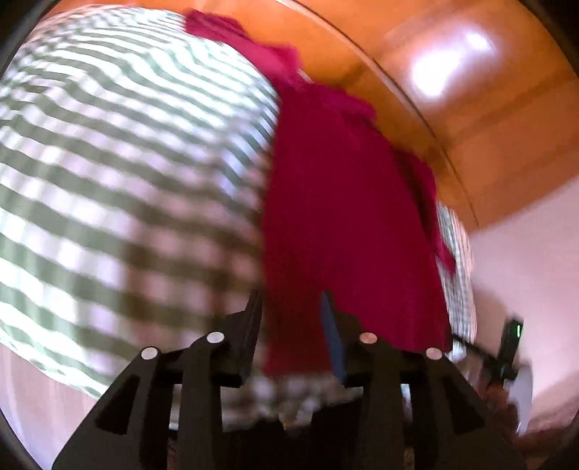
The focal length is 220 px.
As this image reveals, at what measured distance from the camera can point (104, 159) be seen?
101 mm

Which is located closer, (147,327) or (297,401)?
(147,327)

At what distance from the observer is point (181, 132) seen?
15.2 centimetres

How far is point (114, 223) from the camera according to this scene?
0.318ft

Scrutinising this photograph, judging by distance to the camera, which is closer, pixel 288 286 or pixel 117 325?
pixel 117 325

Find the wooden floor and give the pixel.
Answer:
(452, 72)

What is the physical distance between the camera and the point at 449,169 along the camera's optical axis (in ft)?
1.939

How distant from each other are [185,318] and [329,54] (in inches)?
22.13

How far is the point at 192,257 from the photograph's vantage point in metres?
0.121

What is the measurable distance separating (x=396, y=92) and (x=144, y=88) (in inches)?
21.83

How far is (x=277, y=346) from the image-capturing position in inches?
5.37

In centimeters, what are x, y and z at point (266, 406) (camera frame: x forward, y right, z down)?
(11.9, -1.3, 11.1)

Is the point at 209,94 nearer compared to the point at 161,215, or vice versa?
the point at 161,215

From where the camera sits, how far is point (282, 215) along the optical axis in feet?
0.574

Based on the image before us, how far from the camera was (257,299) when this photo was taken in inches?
4.02

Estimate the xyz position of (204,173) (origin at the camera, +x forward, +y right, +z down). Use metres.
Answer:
(0.150, -0.060, -0.051)

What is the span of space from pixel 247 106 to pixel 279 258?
0.182 m

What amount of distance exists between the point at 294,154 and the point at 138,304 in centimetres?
18.8
